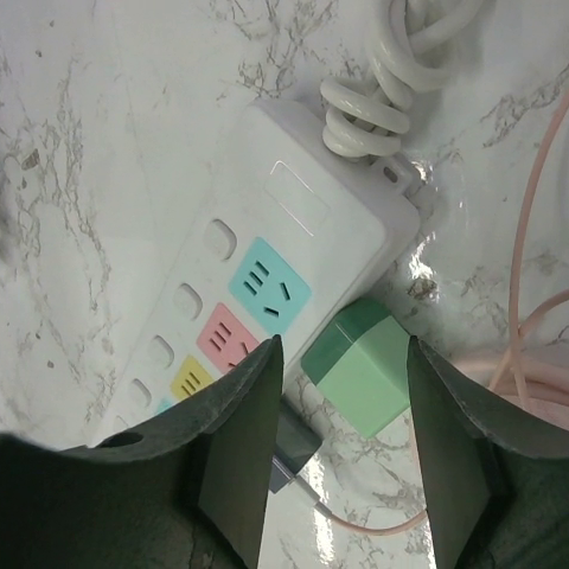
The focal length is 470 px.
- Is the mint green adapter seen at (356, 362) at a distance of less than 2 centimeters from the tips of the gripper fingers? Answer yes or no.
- No.
